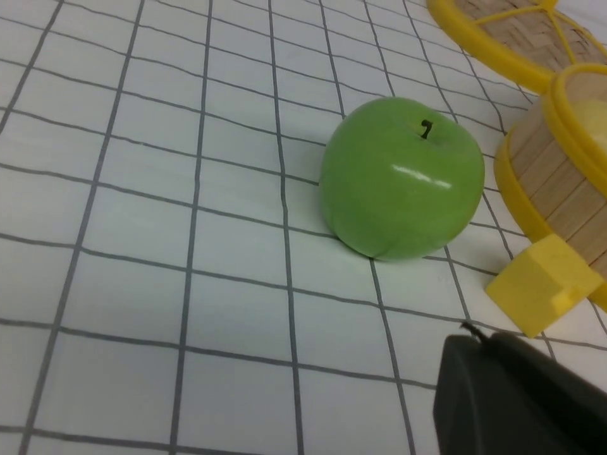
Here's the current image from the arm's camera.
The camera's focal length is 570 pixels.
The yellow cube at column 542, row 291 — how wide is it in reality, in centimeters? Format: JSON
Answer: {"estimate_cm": 4.8}
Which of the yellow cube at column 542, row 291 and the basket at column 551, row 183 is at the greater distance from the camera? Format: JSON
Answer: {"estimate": "basket"}
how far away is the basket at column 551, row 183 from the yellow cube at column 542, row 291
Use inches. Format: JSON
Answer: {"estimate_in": 3.6}
